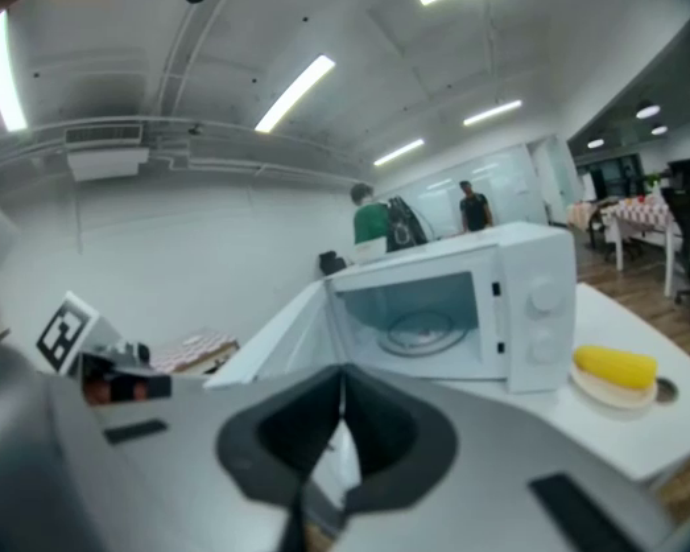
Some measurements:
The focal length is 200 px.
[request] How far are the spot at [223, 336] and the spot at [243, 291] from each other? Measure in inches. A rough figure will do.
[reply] It's about 71 inches.
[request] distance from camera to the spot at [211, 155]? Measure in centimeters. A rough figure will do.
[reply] The depth is 245 centimeters.
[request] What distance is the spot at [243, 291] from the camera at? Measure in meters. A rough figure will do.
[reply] 2.85 meters from the camera.
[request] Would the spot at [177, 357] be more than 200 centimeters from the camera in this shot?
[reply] no
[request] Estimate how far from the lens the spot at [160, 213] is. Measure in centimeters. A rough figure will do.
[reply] The depth is 206 centimeters.
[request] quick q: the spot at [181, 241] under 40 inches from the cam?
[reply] no
